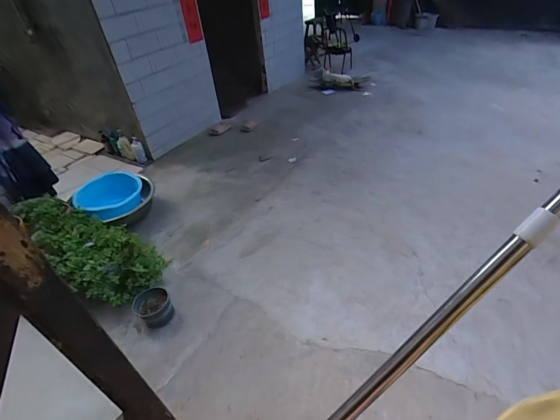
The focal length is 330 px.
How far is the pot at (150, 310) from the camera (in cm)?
147.8
